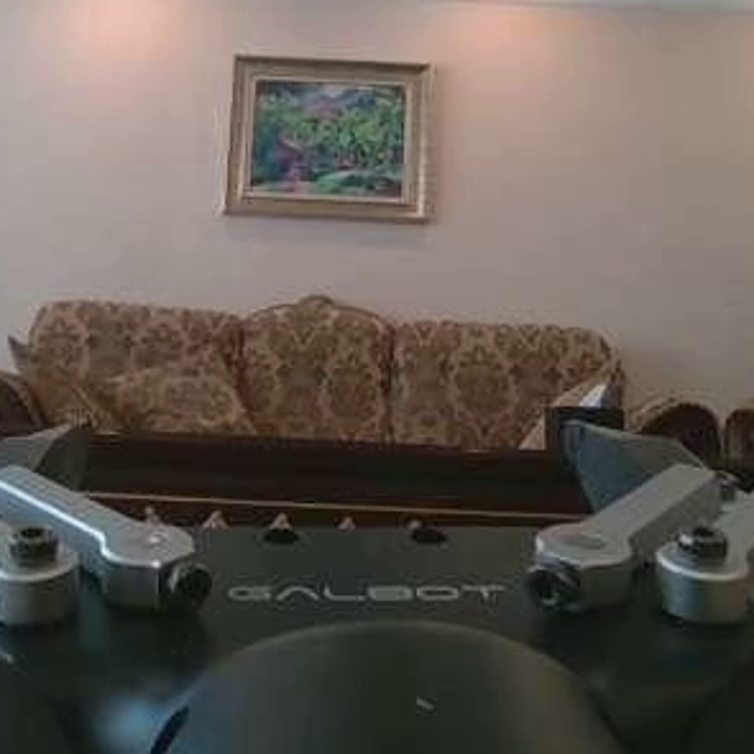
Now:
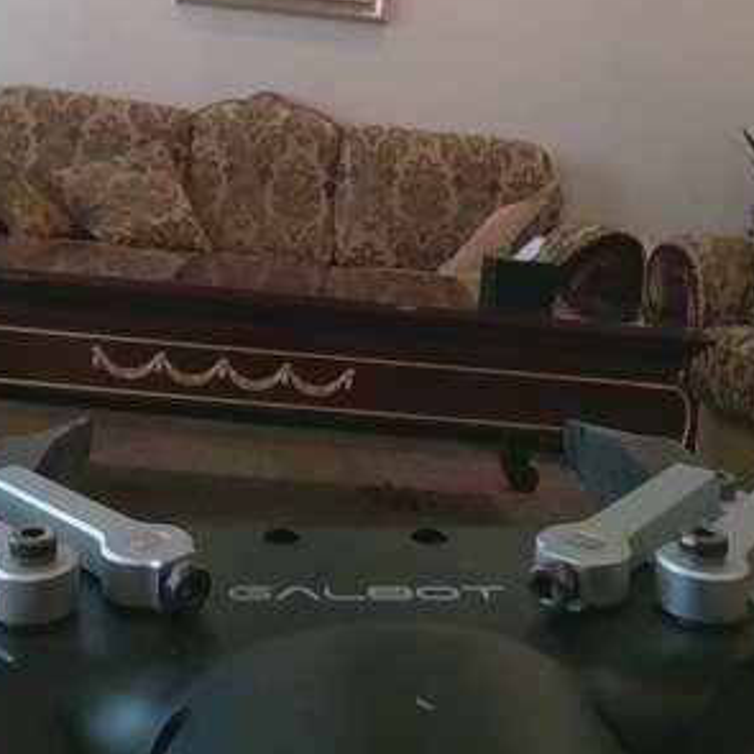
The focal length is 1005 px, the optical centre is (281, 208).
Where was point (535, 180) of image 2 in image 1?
[594, 364]
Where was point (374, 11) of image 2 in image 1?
[416, 212]
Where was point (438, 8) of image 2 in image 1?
[479, 205]
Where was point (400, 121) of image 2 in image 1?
[450, 315]
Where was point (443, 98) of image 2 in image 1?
[493, 292]
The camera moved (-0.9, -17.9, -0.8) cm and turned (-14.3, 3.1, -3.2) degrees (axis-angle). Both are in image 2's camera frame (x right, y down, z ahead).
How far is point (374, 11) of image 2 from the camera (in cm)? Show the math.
Match in image 1: (416, 212)
Lens distortion: small
With the camera's turn undone = (416, 212) rotated by (14.3, -3.1, 3.2) degrees = (371, -37)
Parallax in y = -37 - 11 = -48 px
Pixels from centre = -37 - 208 = -245 px
Depth = (focal length * move down - pixels from centre * move ahead) / parallax = (1005 * (-17.9) - (-245) * (-0.8)) / (-48) = (-17989.5 - 196) / (-48) = -18185.5 / (-48) = 378.9 cm
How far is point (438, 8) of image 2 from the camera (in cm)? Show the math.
Match in image 1: (479, 205)
Lens distortion: small
With the camera's turn undone = (479, 205) rotated by (14.3, -3.1, 3.2) degrees = (435, -40)
Parallax in y = -40 - 8 = -48 px
Pixels from centre = -40 - 208 = -248 px
Depth = (focal length * move down - pixels from centre * move ahead) / parallax = (1005 * (-17.9) - (-248) * (-0.8)) / (-48) = (-17989.5 - 198.4) / (-48) = -18187.9 / (-48) = 378.9 cm
